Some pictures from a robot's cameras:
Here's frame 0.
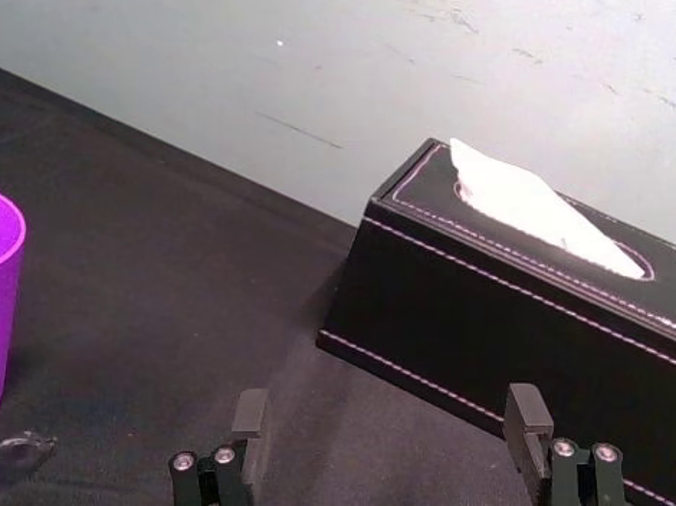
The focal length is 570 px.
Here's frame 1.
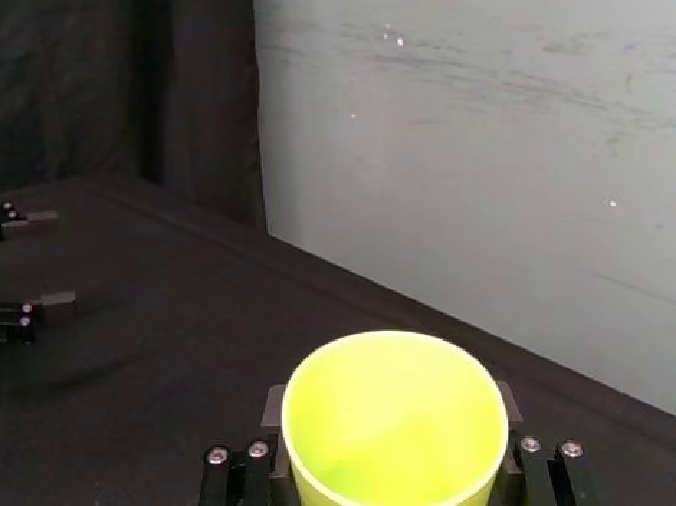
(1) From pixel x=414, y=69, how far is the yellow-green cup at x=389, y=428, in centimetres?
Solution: 64.8 centimetres
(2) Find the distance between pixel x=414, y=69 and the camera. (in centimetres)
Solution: 75.4 centimetres
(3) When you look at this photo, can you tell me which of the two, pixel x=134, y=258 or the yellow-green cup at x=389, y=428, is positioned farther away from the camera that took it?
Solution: pixel x=134, y=258
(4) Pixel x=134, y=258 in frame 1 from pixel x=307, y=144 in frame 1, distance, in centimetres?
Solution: 43.8 centimetres
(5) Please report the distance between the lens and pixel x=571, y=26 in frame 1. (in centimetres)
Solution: 59.6 centimetres
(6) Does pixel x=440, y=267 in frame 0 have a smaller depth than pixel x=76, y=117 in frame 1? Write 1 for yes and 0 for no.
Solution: 1
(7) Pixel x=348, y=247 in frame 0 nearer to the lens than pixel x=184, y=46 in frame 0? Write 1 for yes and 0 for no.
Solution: 1
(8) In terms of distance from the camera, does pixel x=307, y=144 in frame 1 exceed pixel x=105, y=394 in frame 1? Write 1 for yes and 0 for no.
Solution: 1
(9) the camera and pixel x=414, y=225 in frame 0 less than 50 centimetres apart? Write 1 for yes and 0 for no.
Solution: 1
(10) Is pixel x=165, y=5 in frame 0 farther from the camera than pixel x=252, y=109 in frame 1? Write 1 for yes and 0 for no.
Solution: 0
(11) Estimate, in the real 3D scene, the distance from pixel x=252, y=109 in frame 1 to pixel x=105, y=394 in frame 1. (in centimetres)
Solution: 54.3 centimetres
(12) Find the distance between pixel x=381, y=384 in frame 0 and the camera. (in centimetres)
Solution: 30.2 centimetres
